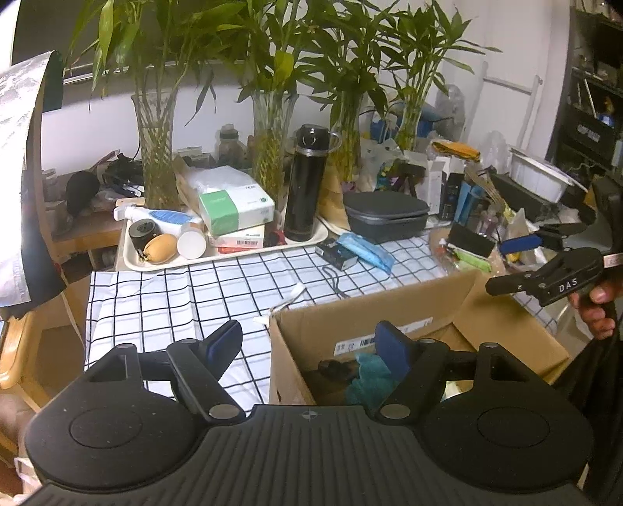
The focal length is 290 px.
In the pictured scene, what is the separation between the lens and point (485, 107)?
111.0 cm

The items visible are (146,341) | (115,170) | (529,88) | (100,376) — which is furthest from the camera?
(529,88)

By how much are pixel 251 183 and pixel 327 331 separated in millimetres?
461

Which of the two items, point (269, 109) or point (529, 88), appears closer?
point (269, 109)

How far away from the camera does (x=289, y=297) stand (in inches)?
18.89

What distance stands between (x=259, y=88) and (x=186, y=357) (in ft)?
2.013

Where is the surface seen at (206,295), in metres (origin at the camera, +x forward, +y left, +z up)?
(0.450, 0.169, -0.060)

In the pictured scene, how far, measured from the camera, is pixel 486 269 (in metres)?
0.582

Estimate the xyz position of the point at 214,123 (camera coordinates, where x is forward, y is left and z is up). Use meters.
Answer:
(1.003, 0.371, 0.532)

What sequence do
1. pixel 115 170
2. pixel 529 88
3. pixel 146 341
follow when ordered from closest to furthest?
pixel 146 341 → pixel 115 170 → pixel 529 88

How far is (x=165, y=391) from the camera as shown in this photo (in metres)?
0.297

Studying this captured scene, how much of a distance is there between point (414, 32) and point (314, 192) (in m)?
0.618

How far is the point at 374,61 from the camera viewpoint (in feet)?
2.123

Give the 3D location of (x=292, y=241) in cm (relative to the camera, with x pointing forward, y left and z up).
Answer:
(61.9, 3.6, 3.7)

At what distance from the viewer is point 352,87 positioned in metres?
0.638

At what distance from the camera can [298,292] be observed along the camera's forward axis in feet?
1.611

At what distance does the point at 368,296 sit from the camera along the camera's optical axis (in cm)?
24.9

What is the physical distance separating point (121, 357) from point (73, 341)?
105.2 cm

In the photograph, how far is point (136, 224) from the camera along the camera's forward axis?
0.505 metres

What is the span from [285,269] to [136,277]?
0.914 feet

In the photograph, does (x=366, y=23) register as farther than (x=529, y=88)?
No

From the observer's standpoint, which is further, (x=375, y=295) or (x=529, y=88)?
(x=529, y=88)

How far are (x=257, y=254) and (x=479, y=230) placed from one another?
60.0 centimetres
